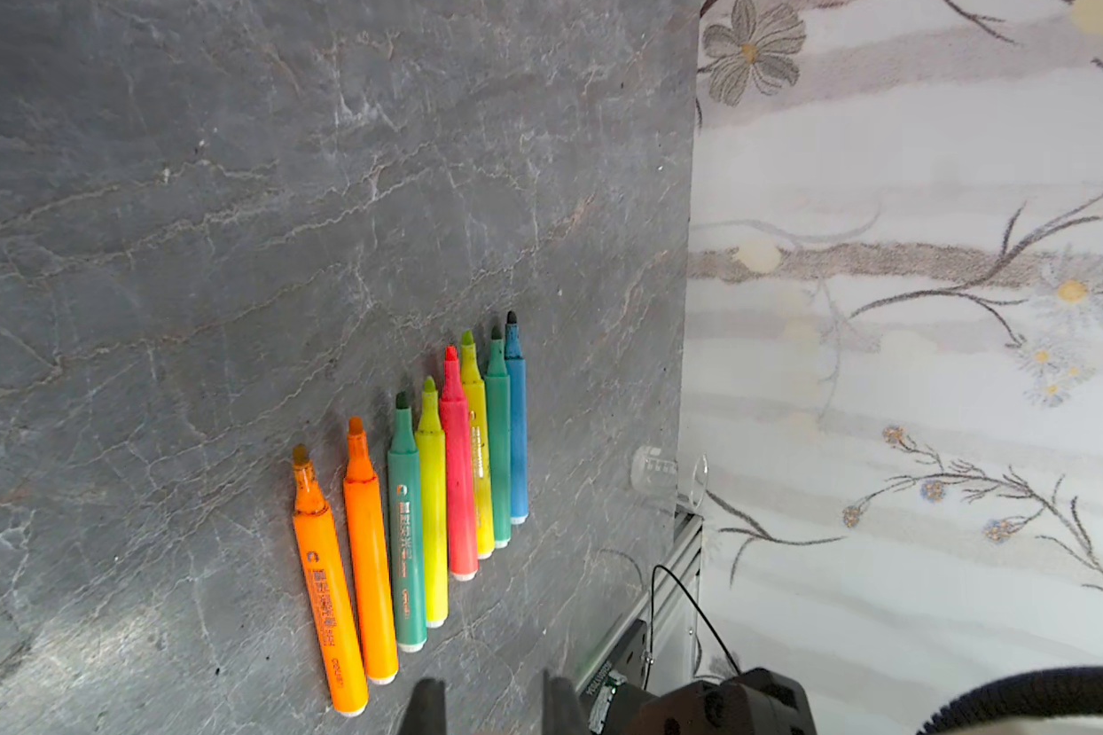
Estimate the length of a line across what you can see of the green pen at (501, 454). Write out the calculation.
Physical span ≈ 11.8 cm
Edges: (494, 328), (507, 543)
Apparent span = sqrt((507 - 494)^2 + (543 - 328)^2) = 215 px
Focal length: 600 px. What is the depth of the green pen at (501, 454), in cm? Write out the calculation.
Distance from the camera = focal length * physical span / apparent span = 600 * 11.8 / 215 = 32.9 cm
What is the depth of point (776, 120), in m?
0.638
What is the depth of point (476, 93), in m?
0.307
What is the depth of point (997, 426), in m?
0.581
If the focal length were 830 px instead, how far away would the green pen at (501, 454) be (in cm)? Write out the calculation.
Distance from the camera = focal length * physical span / apparent span = 830 * 11.8 / 215 = 45.6 cm
